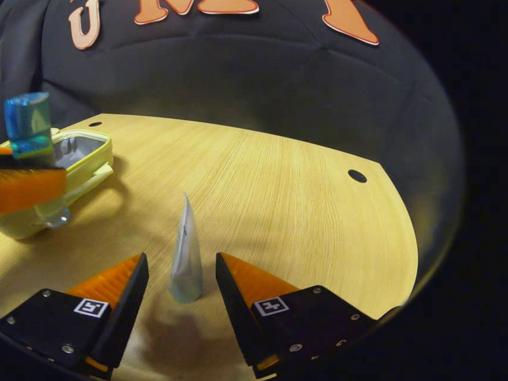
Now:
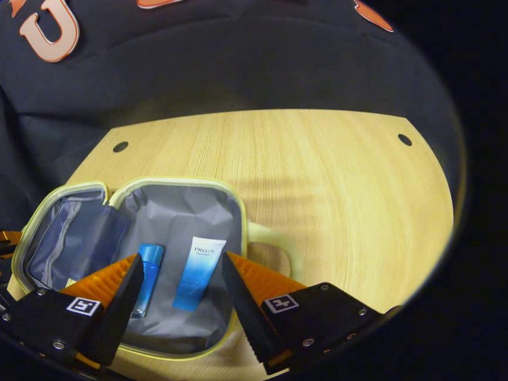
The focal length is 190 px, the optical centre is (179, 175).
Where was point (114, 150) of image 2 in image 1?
[89, 125]
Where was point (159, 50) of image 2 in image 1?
[141, 57]
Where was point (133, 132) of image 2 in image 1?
[112, 118]
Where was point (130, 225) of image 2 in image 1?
[55, 159]
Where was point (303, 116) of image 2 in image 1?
[244, 130]
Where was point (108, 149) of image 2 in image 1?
[86, 123]
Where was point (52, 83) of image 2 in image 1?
[73, 65]
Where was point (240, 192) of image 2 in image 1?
[135, 161]
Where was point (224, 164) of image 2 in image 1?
[143, 144]
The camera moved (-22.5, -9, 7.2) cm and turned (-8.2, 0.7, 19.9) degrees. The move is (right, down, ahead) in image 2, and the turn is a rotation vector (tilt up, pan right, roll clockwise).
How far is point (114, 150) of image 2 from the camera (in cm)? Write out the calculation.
In image 1: (89, 125)
Lens distortion: too large to triangulate
Depth ≈ 54.8 cm
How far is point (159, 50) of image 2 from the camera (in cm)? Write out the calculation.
In image 1: (141, 57)
Lens distortion: too large to triangulate
Depth ≈ 34.3 cm
